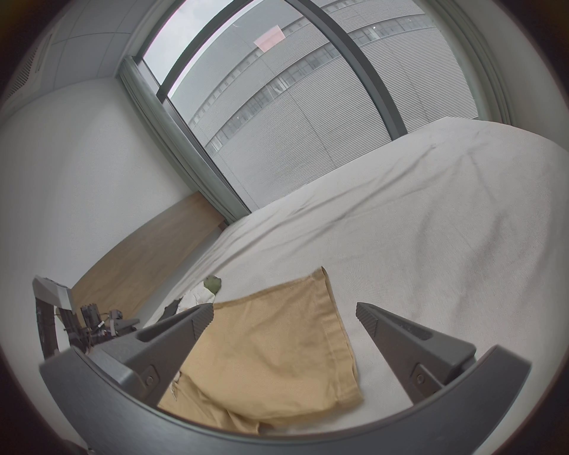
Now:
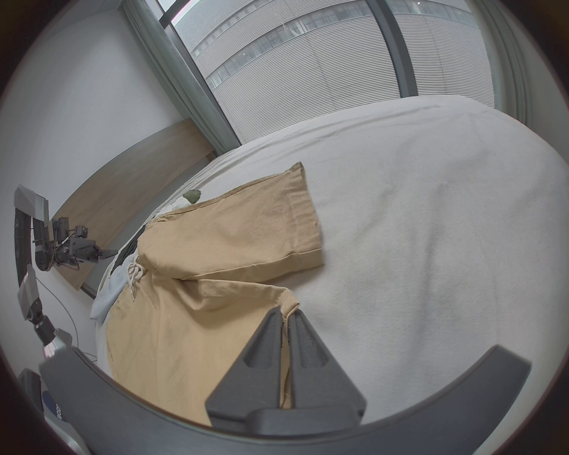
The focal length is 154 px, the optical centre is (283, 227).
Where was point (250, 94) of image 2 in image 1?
[251, 164]
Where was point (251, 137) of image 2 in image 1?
[259, 204]
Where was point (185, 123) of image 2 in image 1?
[194, 196]
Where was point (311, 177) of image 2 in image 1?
[336, 287]
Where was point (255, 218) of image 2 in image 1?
[294, 349]
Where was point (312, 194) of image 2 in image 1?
[341, 314]
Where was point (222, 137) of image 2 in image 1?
[230, 206]
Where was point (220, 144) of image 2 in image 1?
[230, 213]
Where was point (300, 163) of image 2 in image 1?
[322, 270]
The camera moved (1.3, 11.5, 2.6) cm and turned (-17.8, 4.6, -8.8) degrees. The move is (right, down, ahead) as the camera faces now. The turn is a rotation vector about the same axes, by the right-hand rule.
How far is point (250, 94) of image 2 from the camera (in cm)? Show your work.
Same point in image 1: (251, 164)
Lens distortion: too large to triangulate
Depth ~ 95.5 cm
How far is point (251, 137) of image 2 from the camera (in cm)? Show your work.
Same point in image 1: (259, 204)
Lens distortion: too large to triangulate
Depth ~ 121.1 cm
